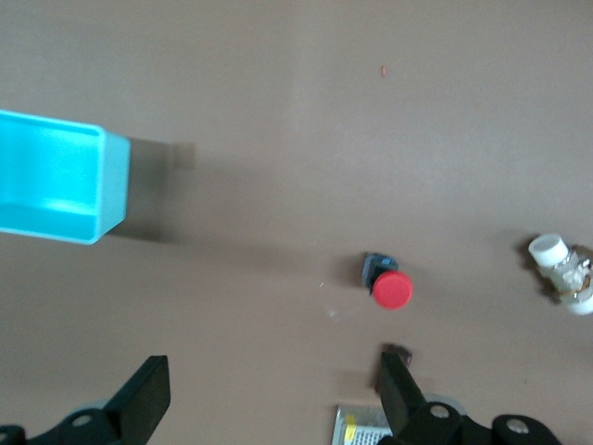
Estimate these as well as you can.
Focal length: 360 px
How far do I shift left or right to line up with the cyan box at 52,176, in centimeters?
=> Left 25.9 cm
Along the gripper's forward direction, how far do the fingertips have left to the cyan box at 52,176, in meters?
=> 0.231 m
